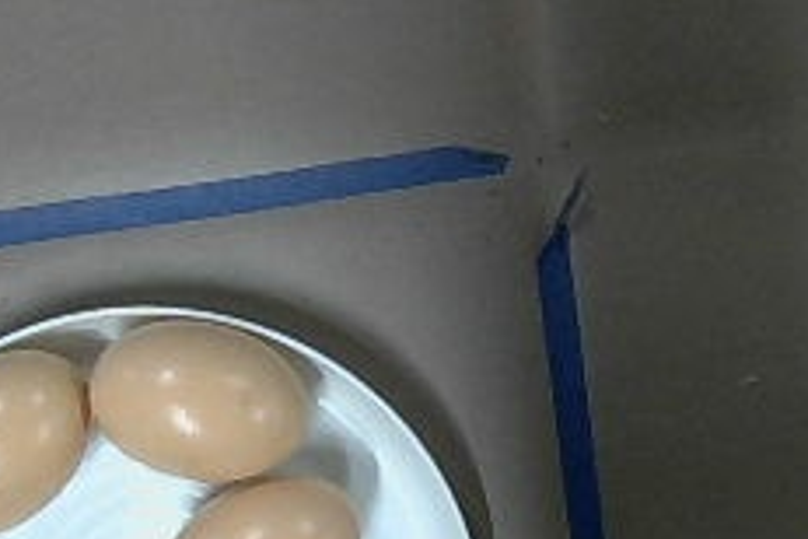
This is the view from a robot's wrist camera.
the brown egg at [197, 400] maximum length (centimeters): 6
